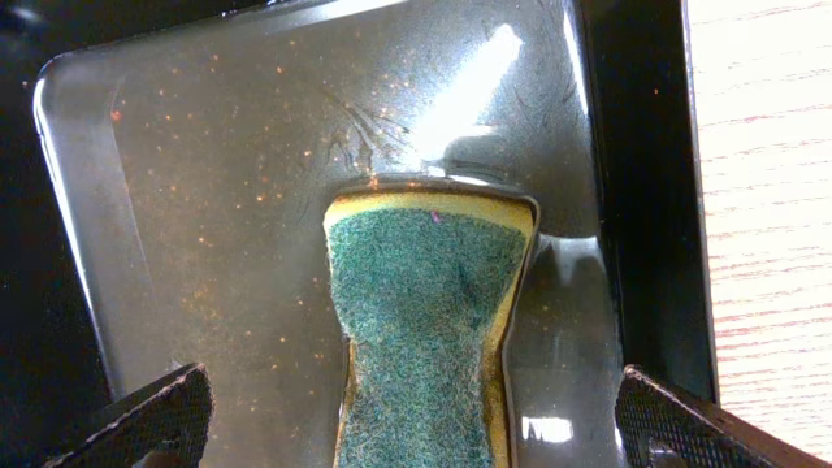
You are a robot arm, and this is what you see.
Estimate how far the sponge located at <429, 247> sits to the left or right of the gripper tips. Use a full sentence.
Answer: The left/right displacement of the sponge located at <429, 247> relative to the tool tip is 0.4 cm to the right.
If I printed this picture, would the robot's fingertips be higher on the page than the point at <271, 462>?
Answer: Yes.
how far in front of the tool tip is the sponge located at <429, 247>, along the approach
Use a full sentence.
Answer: Along where the gripper points, the separation between its tips and the sponge located at <429, 247> is 2.0 cm.
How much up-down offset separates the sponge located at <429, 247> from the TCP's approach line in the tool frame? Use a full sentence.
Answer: The gripper's vertical error to the sponge located at <429, 247>, expressed in its own frame, is 2.5 cm up.
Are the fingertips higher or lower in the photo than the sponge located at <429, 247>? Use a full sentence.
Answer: In the photo, the fingertips appear lower than the sponge located at <429, 247>.
